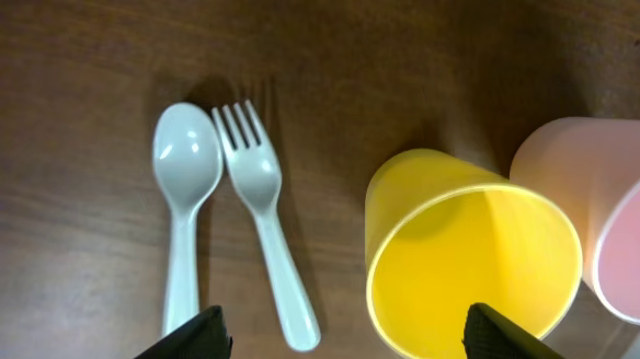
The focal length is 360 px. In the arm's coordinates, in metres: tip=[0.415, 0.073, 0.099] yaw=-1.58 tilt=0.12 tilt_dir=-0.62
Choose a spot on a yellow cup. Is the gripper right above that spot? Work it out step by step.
Yellow cup: at (472, 240)
Going straight down, the gripper lands at: (336, 190)
Offset right in the picture ~ 0.066 m
Offset up in the picture ~ -0.015 m
Picture right, in the arm's axes = (cos(yaw), sin(yaw)) = (cos(-1.58), sin(-1.58)) = (-0.009, -1.000)
Picture up, in the arm's axes = (-sin(yaw), cos(yaw)) = (1.000, -0.009)
Move = offset right * picture right + offset up * picture up = 0.066 * (-0.009, -1.000) + (-0.015) * (1.000, -0.009) = (-0.016, -0.066) m
Goal = tip + move = (0.415, 0.073) + (-0.016, -0.066) = (0.399, 0.007) m
Distance to move = sqrt((-0.016)**2 + (-0.066)**2) = 0.068 m
Lined up (within 0.02 m)? 0.068 >= 0.02, so no
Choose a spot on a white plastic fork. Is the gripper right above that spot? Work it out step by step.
White plastic fork: at (248, 149)
Going straight down, the gripper lands at: (336, 190)
Offset right in the picture ~ -0.044 m
Offset up in the picture ~ 0.026 m
Picture right, in the arm's axes = (cos(yaw), sin(yaw)) = (cos(-1.58), sin(-1.58)) = (-0.009, -1.000)
Picture up, in the arm's axes = (-sin(yaw), cos(yaw)) = (1.000, -0.009)
Move = offset right * picture right + offset up * picture up = -0.044 * (-0.009, -1.000) + 0.026 * (1.000, -0.009) = (0.026, 0.044) m
Goal = tip + move = (0.415, 0.073) + (0.026, 0.044) = (0.441, 0.117) m
Distance to move = sqrt(0.026**2 + 0.044**2) = 0.051 m
Lined up (within 0.02 m)? 0.051 >= 0.02, so no
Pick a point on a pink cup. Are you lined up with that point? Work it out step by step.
Pink cup: at (614, 169)
Going straight down, the gripper lands at: (336, 190)
Offset right in the picture ~ 0.096 m
Offset up in the picture ~ 0.032 m
Picture right, in the arm's axes = (cos(yaw), sin(yaw)) = (cos(-1.58), sin(-1.58)) = (-0.009, -1.000)
Picture up, in the arm's axes = (-sin(yaw), cos(yaw)) = (1.000, -0.009)
Move = offset right * picture right + offset up * picture up = 0.096 * (-0.009, -1.000) + 0.032 * (1.000, -0.009) = (0.031, -0.096) m
Goal = tip + move = (0.415, 0.073) + (0.031, -0.096) = (0.446, -0.023) m
Distance to move = sqrt(0.031**2 + (-0.096)**2) = 0.101 m
Lined up (within 0.02 m)? 0.101 >= 0.02, so no
